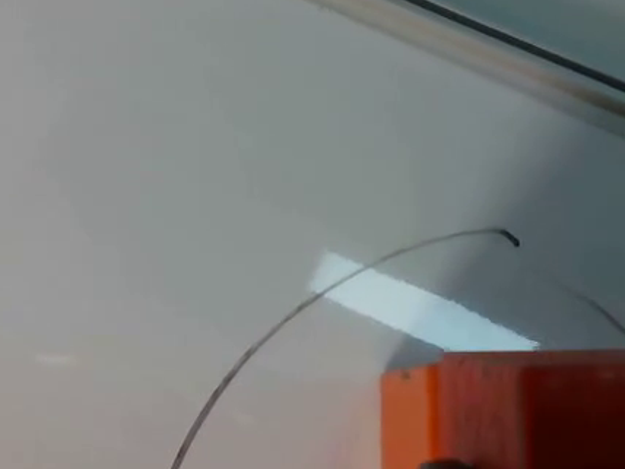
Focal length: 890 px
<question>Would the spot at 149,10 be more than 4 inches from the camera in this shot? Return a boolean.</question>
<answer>True</answer>
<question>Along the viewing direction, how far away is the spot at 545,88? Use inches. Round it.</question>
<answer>9 inches</answer>
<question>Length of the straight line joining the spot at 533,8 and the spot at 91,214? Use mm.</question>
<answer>118 millimeters</answer>
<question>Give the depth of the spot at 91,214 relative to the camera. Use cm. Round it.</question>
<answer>20 centimeters</answer>
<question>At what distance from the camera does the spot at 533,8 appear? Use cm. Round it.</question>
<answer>22 centimeters</answer>
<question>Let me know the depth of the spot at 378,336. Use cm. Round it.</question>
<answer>20 centimeters</answer>
